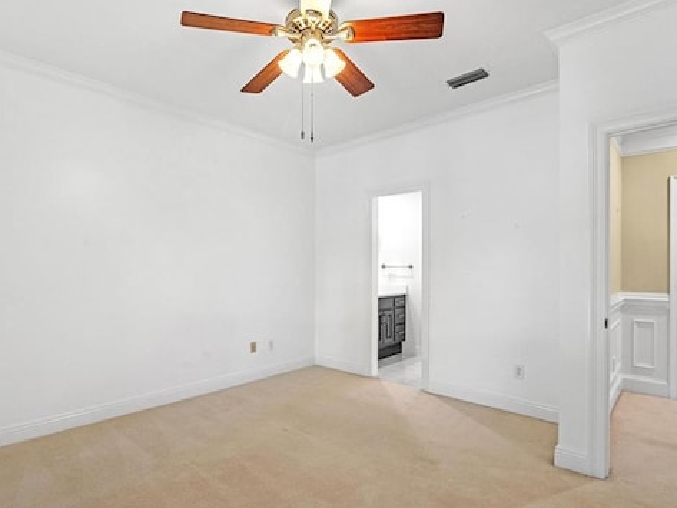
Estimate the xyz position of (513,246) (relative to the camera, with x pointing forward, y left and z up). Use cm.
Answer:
(385, -147, 7)

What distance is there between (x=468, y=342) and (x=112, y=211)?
3.31 meters

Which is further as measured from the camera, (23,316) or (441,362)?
(441,362)

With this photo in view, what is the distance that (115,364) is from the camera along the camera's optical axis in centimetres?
338

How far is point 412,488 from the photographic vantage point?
2498 millimetres

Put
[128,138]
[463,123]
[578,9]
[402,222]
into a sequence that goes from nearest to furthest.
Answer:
[578,9] < [128,138] < [463,123] < [402,222]

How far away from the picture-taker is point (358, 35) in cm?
202

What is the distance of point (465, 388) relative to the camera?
411cm

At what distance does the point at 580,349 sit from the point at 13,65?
412cm

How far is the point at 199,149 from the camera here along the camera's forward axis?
402cm

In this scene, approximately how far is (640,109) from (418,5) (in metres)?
1.37

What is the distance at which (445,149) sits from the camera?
4235mm

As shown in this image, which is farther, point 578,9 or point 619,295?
point 619,295

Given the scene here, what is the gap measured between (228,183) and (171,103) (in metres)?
0.95

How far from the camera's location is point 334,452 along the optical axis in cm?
290

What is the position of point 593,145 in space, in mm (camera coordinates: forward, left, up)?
(2703, -1503, 653)

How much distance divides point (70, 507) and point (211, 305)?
2.13m

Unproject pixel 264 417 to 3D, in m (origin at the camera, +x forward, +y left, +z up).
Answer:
(3.50, 0.61, -1.31)

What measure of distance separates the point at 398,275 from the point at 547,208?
110 inches

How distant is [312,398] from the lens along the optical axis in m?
4.01

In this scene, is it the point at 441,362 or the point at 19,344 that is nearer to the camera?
the point at 19,344

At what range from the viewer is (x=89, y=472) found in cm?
250

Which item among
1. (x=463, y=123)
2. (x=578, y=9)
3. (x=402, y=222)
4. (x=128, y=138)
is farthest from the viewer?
(x=402, y=222)
